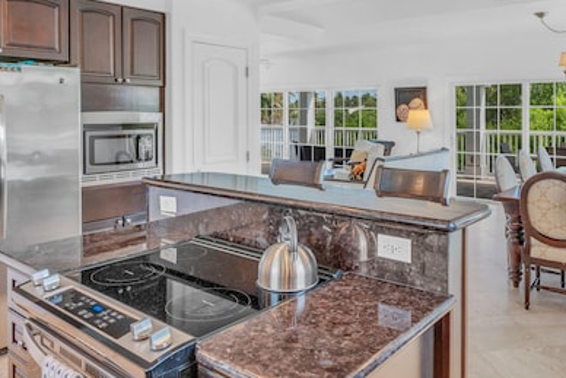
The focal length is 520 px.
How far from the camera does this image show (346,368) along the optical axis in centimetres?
114

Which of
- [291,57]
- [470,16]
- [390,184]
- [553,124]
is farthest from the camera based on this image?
[291,57]

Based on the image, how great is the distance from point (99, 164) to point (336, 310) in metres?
2.56

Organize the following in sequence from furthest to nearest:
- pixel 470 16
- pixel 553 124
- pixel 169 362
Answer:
1. pixel 553 124
2. pixel 470 16
3. pixel 169 362

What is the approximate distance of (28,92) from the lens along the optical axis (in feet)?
9.96

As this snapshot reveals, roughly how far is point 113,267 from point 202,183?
618 millimetres

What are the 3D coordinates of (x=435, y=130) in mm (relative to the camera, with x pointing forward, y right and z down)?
(8340, 2442, -945)

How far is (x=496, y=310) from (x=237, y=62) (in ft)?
9.52

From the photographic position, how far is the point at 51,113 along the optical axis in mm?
3158

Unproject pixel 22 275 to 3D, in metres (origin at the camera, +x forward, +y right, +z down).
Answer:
(1.91, -0.97, 0.32)

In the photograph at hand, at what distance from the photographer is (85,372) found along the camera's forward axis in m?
1.41

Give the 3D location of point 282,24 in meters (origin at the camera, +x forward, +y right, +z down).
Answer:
(5.21, -0.01, -1.68)

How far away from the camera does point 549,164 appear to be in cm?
579

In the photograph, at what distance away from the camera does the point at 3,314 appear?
121 inches

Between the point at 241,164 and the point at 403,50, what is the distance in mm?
4915

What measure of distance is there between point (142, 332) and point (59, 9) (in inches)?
108

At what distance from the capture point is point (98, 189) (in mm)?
3558

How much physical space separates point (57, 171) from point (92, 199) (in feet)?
1.21

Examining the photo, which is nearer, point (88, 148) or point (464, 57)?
point (88, 148)

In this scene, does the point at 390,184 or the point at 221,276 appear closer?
the point at 221,276

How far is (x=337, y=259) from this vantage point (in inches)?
71.8

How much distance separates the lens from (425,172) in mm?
2110

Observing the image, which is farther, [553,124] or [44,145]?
[553,124]
